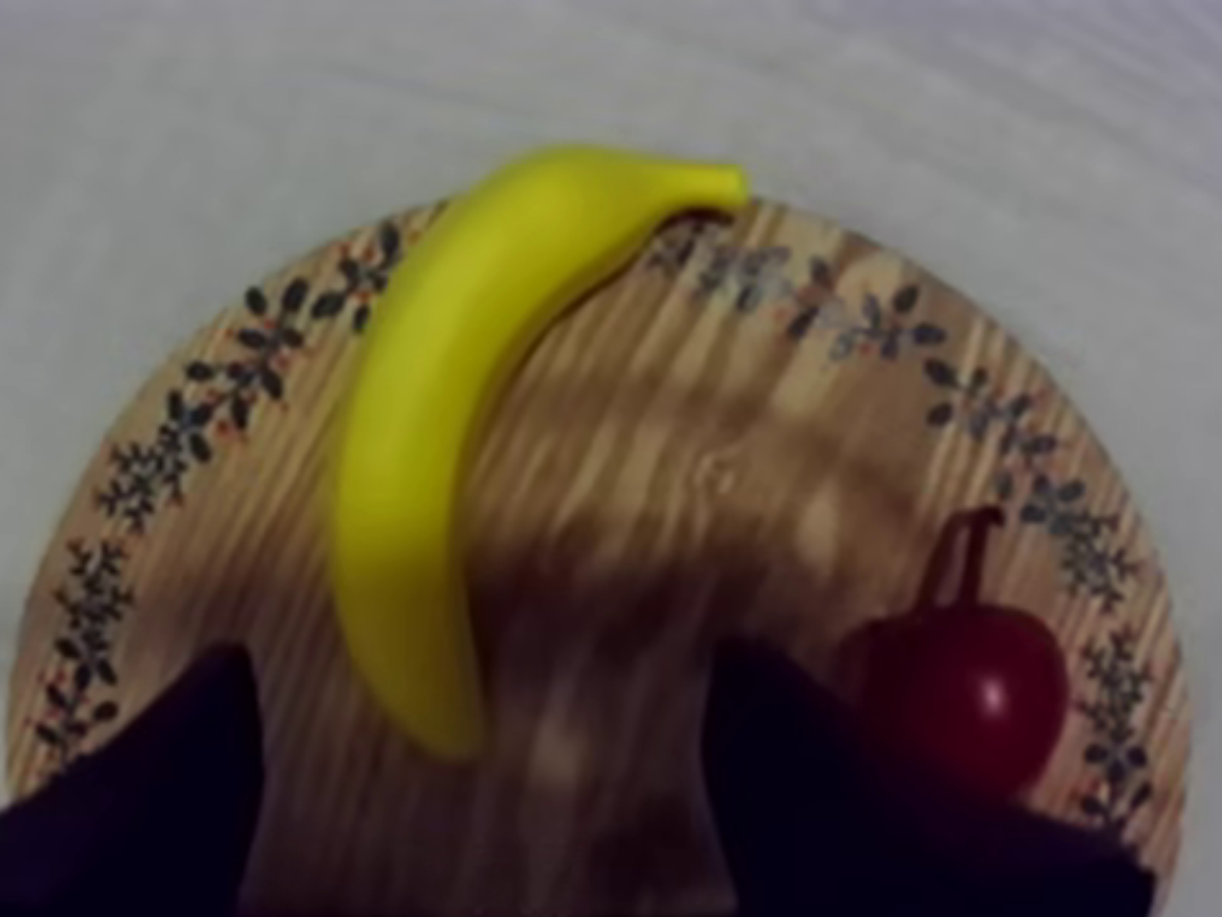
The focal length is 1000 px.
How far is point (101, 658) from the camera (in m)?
0.26
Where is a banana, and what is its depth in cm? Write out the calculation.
Position in the image: (430, 463)
Edge pixels: (355, 671), (612, 150)
Size in the image = √((612 - 355)² + (671 - 150)²) = 581 px
Real size ≈ 13.8 cm
Distance = focal length · real size / size in the image = 1000 · 13.8 / 581 = 23.8 cm
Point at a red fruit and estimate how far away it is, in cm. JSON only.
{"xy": [971, 694], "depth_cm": 19.5}
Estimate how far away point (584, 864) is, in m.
0.24
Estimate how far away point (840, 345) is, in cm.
23.5
